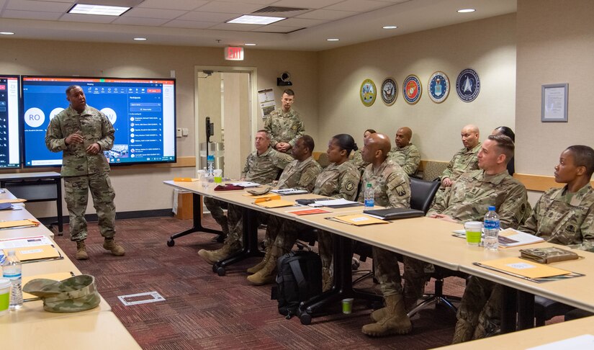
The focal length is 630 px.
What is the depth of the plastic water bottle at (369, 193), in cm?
447.7
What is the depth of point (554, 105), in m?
5.45
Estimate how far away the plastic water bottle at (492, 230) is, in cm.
300.8
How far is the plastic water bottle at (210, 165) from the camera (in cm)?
682.6
